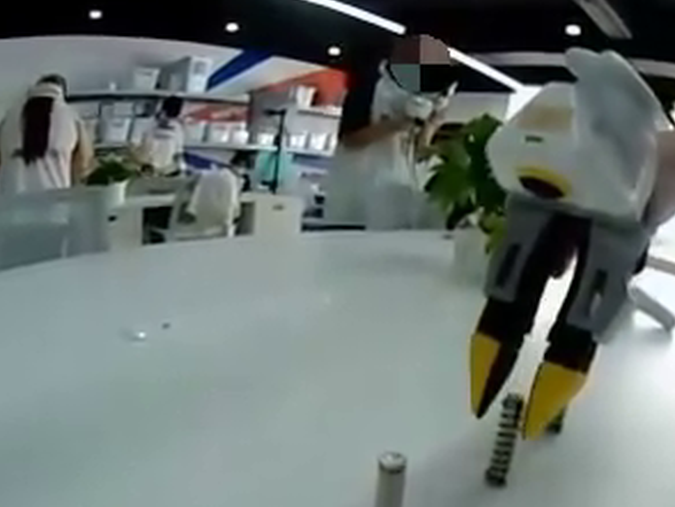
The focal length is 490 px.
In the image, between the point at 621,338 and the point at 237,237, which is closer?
the point at 621,338

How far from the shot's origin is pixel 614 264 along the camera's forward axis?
0.220m

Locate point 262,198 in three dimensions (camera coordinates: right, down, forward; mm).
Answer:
(-494, -373, 3169)

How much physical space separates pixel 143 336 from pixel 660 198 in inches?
18.75

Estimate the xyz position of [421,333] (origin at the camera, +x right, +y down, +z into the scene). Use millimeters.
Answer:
(95, 91, 541)

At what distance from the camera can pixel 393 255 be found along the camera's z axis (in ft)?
3.689

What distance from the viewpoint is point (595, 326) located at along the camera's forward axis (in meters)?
0.220

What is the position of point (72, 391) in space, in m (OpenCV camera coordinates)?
(-0.226, 0.093, 0.351)

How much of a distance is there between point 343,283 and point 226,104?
480.2cm

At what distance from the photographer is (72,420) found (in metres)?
0.307

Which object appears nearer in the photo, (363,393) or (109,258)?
(363,393)

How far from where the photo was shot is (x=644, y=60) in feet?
12.823

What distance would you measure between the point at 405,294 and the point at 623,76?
57.1cm

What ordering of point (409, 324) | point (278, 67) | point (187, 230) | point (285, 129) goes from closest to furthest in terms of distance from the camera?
1. point (409, 324)
2. point (187, 230)
3. point (285, 129)
4. point (278, 67)

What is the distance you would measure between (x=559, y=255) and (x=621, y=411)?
8.22 inches

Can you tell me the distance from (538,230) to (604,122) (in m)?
0.085

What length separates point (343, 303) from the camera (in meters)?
0.648

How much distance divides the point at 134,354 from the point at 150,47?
16.543 feet

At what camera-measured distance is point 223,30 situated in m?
4.852

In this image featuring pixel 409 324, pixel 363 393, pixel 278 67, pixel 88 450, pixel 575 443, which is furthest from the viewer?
pixel 278 67

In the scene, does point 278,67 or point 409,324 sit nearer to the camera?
point 409,324

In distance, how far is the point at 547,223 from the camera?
0.829ft

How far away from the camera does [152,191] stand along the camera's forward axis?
3000mm
